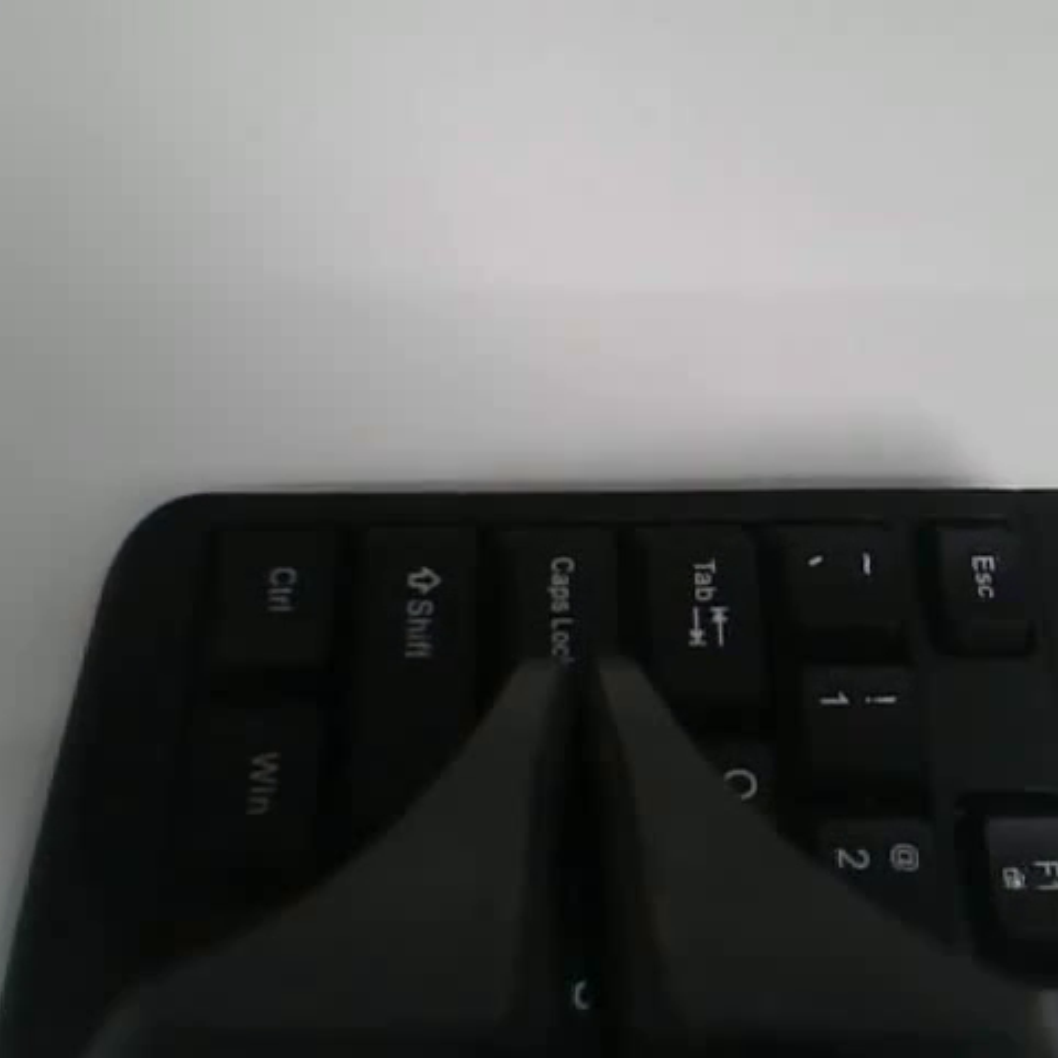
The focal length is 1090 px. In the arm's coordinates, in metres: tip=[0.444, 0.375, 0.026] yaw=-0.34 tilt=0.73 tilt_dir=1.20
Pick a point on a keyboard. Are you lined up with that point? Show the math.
Keyboard: at (890, 669)
Going straight down, the gripper lands at: (559, 818)
Gap right in the picture ≈ 0.042 m
Gap up in the picture ≈ 0.018 m
Picture right, in the arm's axes = (cos(yaw), sin(yaw)) = (cos(-0.34), sin(-0.34)) = (0.943, -0.333)
Picture up, in the arm's axes = (-sin(yaw), cos(yaw)) = (0.333, 0.943)
Move = gap right × picture right + gap up × picture up = 0.042 × (0.943, -0.333) + 0.018 × (0.333, 0.943) = (0.046, 0.003) m
Goal = tip + move = (0.444, 0.375) + (0.046, 0.003) = (0.490, 0.378) m
Distance to move = √(0.046² + 0.003²) = 0.046 m
Lined up (within 0.02 m)? 0.046 ≥ 0.02, so no
